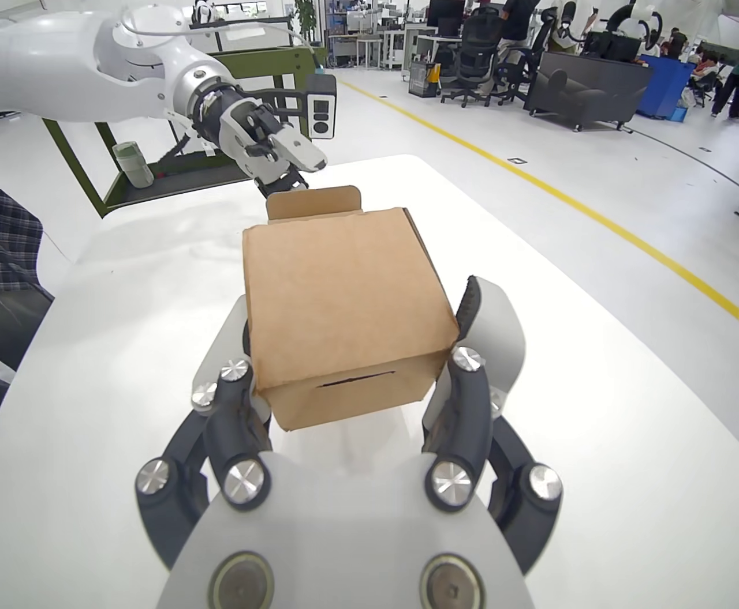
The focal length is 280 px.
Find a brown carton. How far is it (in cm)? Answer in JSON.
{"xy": [353, 324], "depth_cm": 10.0}
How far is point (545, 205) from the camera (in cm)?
190.2
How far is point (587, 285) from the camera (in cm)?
133.7
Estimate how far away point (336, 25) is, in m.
4.979
